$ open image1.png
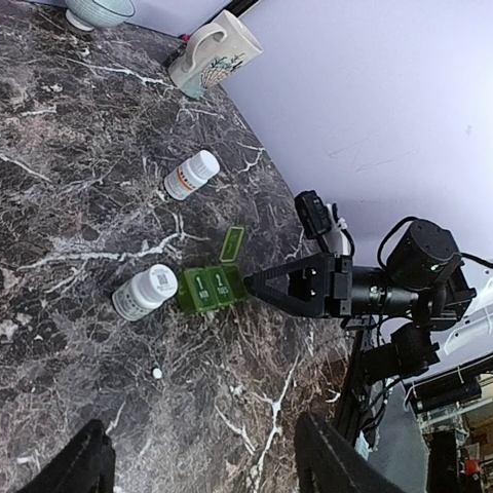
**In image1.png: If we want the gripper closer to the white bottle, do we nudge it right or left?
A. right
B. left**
B

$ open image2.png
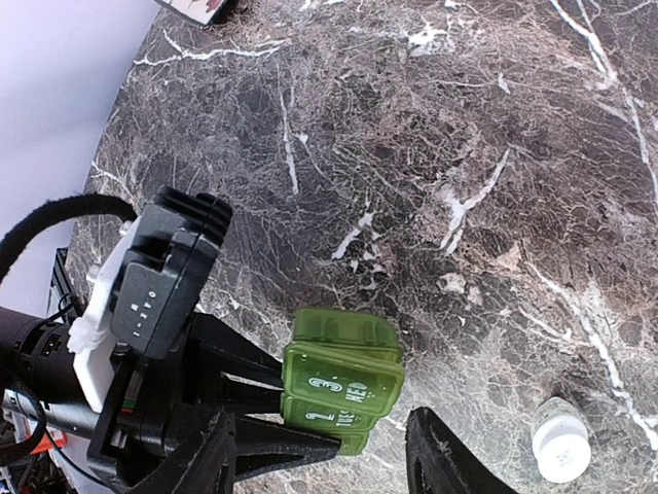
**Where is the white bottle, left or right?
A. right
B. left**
A

